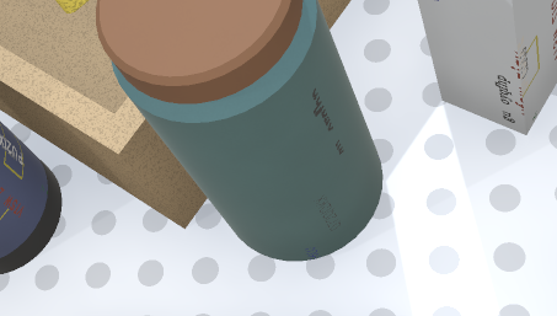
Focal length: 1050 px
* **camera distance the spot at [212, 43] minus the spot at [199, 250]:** -5.5 inches
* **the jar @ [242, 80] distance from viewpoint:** 11.7 inches
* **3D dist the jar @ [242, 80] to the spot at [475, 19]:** 4.0 inches
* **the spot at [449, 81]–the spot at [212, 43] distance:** 5.8 inches
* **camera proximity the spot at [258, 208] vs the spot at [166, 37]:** the spot at [166, 37]
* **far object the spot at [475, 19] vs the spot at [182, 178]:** the spot at [182, 178]
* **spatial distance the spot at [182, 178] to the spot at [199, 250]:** 1.3 inches
